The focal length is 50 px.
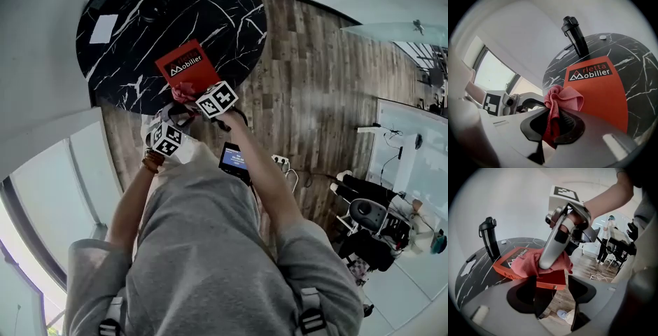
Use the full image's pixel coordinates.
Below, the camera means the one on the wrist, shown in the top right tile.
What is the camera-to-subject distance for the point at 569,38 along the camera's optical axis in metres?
0.20

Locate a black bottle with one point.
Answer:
[574,33]

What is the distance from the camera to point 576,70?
0.17 metres

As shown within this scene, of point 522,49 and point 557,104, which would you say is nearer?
point 557,104

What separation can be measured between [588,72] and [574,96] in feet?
0.31

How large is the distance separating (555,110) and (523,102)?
9.4 cm

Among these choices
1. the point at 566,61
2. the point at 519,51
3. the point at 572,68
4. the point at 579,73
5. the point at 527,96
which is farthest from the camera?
the point at 519,51

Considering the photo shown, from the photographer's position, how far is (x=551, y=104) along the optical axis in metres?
0.10

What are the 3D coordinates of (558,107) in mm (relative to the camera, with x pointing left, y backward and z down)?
(-10, -95, 50)

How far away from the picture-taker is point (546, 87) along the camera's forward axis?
11.93 inches

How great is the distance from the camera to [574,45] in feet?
0.70

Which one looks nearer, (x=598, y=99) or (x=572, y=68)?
(x=598, y=99)

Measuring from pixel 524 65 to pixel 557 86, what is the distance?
0.61 metres

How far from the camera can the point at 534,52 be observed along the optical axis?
56.5 cm

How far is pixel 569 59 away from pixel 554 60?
0.20m

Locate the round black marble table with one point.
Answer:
(641, 66)

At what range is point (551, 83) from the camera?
28.9cm

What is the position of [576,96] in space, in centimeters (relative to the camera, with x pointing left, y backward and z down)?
(-5.0, -10.2, 3.0)

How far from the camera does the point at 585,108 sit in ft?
0.30

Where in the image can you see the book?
[602,98]
